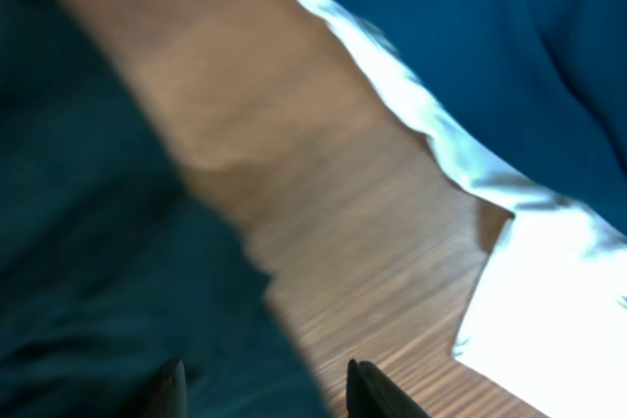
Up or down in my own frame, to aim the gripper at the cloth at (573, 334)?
Down
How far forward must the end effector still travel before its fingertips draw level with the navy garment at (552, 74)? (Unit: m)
Approximately 0.126 meters
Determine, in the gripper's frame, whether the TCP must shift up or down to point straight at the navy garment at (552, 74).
Up
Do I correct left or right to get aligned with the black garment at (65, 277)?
Left
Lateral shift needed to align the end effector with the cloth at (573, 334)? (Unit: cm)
18.0 centimeters to the right
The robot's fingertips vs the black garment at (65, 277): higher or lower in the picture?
Lower
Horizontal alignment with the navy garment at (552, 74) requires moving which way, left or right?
Right
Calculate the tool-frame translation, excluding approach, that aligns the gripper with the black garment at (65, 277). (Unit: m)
0.120 meters to the left and 0.051 meters down
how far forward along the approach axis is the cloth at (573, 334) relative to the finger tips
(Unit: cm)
Approximately 12.8 centimeters
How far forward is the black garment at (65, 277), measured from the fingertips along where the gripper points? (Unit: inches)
Approximately 5.0 inches
